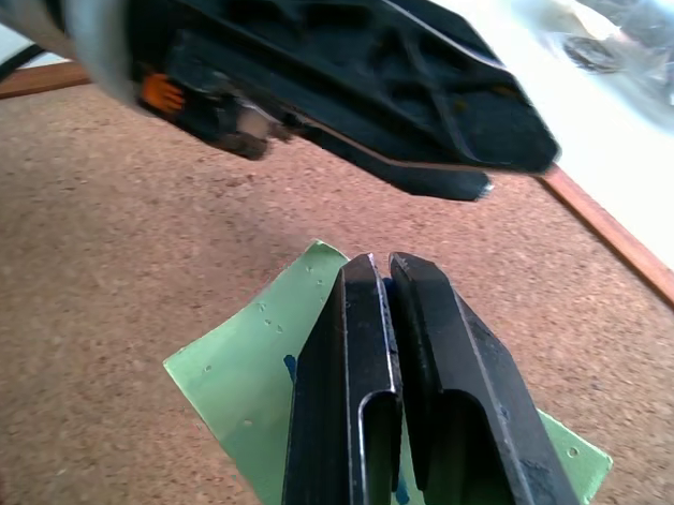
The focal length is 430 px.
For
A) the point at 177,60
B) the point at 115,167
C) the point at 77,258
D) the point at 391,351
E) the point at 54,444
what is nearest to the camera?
the point at 391,351

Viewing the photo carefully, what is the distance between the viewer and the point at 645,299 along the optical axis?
0.20 m

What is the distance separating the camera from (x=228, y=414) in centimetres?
9.0

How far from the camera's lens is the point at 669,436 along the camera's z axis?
160 mm

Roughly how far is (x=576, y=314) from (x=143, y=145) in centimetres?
21.7

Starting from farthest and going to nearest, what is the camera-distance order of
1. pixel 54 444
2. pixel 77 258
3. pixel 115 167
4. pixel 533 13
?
pixel 533 13, pixel 115 167, pixel 77 258, pixel 54 444

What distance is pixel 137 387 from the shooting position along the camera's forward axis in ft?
0.47

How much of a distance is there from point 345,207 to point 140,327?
10.3 cm

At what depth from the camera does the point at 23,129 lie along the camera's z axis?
7.79 inches

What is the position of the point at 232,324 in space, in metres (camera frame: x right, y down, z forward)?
(-0.031, 0.022, 0.127)

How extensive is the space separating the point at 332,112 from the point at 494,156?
3.1cm

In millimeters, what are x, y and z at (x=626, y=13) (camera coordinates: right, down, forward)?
(220, -182, 318)

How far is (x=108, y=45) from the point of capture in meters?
0.09

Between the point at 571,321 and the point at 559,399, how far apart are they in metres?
0.04

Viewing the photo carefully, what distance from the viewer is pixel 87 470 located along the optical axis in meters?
0.13

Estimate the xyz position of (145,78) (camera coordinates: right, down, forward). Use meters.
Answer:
(-0.044, -0.040, 0.096)

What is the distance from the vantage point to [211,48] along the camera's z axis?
0.267ft

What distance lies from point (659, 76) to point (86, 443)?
38.6 centimetres

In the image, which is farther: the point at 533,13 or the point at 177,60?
the point at 533,13

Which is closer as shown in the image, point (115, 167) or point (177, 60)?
point (177, 60)

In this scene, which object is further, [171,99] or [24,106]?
[24,106]

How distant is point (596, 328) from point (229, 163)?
185 mm

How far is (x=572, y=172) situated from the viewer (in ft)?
0.82
